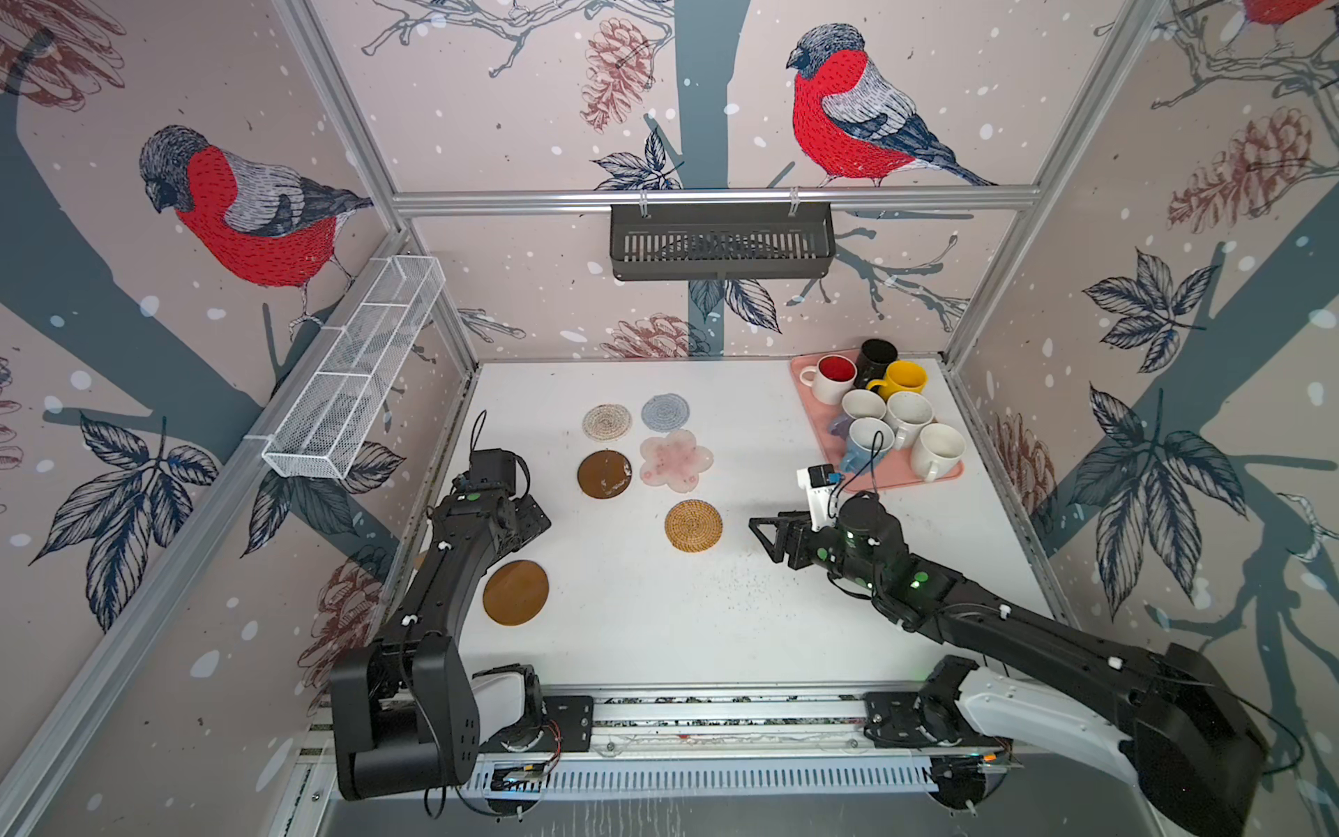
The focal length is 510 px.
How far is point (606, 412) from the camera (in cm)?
113.0
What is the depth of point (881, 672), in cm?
79.9
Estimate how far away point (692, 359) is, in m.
1.277
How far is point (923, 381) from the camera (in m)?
1.069
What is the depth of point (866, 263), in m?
1.082
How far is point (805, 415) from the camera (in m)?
1.127
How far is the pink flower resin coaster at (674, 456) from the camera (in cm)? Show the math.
Opposite edges: (640, 447), (708, 464)
Physical size: about 14.8 cm
Size in the image = sqrt((708 - 640)^2 + (464 - 447)^2) = 70 px
Depth = focal length * physical size / size in the image = 510 * 14.8 / 70 = 107.8 cm
